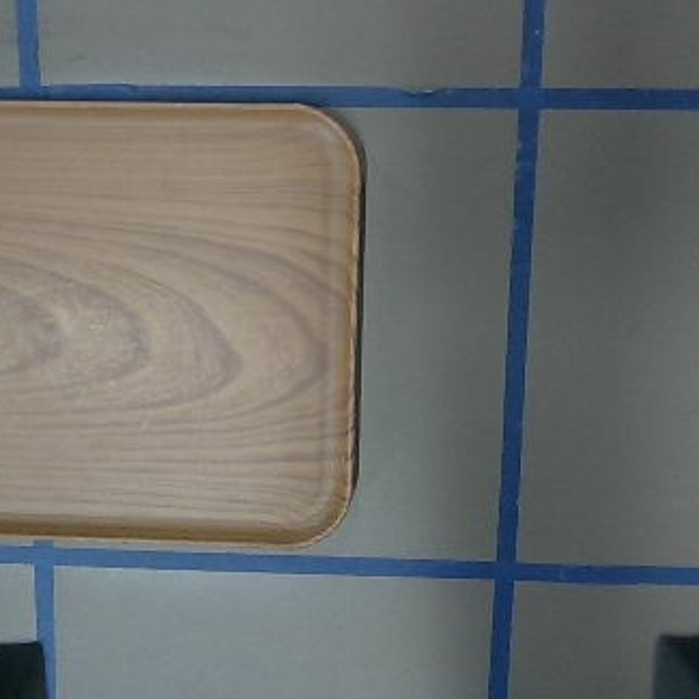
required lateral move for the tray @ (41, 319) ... Left
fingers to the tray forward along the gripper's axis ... 0.343 metres
